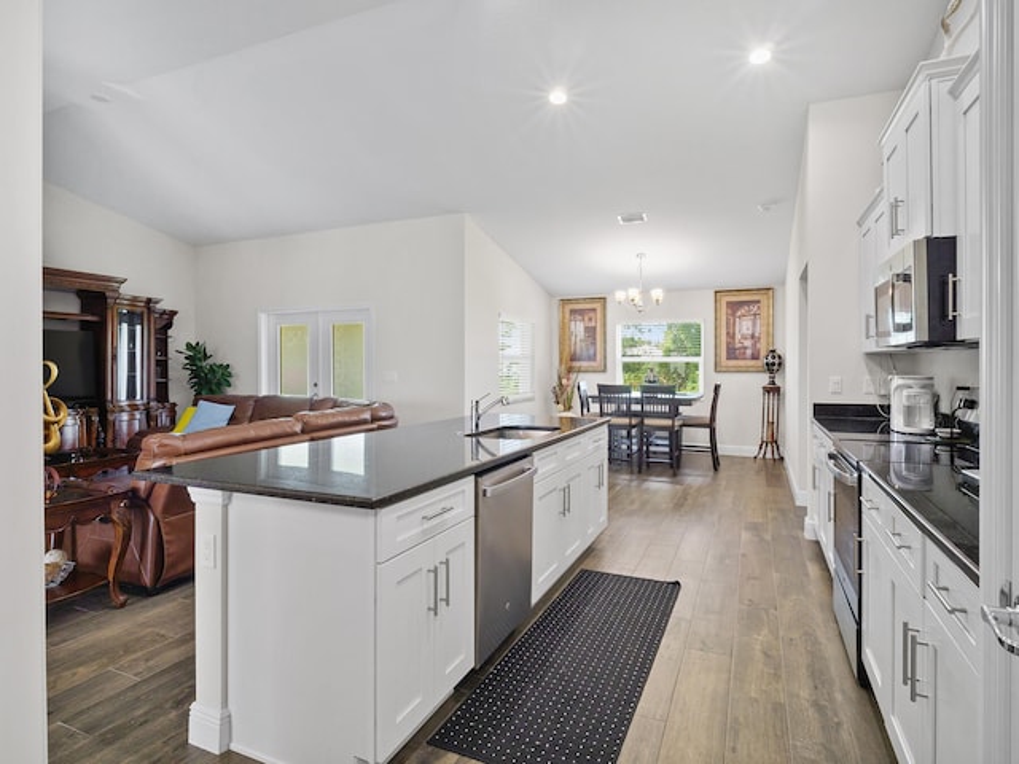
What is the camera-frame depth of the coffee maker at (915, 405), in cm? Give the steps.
Edges: (912, 375), (912, 434)
Physical size across the view ~ 31.3 cm
Size in the image = 434 - 375 = 59 px
Focal length ~ 560 px
Distance = focal length * physical size / size in the image = 560 * 31.3 / 59 = 297.1 cm
